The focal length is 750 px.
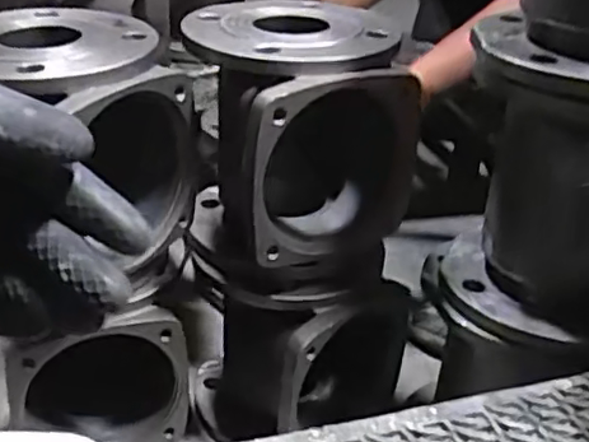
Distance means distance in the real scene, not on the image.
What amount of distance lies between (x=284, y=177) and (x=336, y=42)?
13.5cm

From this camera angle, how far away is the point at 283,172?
0.654 m

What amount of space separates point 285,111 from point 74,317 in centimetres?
27.0

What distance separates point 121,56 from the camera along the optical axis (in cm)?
54.8

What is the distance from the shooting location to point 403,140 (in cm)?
61.6

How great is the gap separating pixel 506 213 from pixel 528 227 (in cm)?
2.0

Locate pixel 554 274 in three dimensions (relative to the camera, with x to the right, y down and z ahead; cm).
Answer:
(19.4, 4.0, 58.1)

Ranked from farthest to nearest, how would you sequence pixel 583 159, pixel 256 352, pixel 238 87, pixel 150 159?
pixel 256 352
pixel 150 159
pixel 238 87
pixel 583 159

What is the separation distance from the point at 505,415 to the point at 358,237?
0.643 feet

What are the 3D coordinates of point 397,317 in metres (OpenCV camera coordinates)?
(0.099, 0.093, 0.732)

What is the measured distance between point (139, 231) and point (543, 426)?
33.0cm

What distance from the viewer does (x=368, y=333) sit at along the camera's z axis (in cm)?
74.1

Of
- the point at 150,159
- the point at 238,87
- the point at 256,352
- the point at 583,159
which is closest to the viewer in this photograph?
the point at 583,159

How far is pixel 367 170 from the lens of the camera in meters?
0.653

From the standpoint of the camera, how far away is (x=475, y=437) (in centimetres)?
49.9

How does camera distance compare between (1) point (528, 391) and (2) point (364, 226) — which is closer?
(1) point (528, 391)

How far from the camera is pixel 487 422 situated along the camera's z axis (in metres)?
0.510

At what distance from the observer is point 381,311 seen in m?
0.674

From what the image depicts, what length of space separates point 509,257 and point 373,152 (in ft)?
0.450

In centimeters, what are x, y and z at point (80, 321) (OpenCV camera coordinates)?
(-8.9, 4.2, 30.8)

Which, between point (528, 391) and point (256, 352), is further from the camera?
point (256, 352)

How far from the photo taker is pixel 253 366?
78.6 centimetres

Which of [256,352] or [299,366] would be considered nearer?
[299,366]
